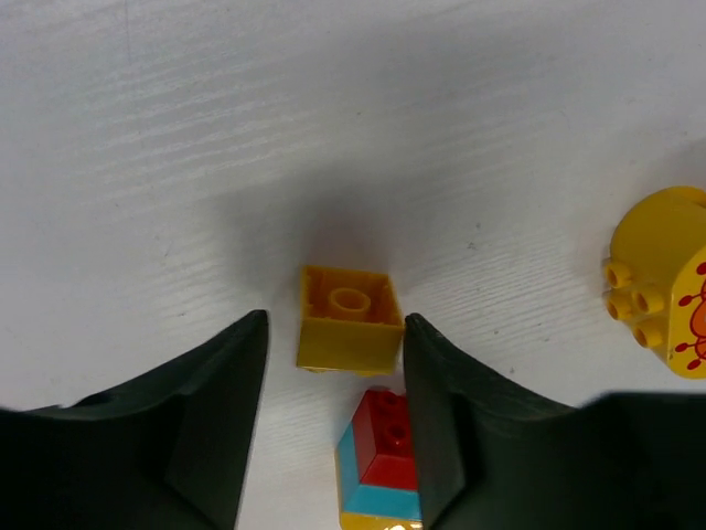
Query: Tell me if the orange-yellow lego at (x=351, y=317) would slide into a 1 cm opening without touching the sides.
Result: No.
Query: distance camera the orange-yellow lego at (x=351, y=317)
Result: About 13.4 cm.
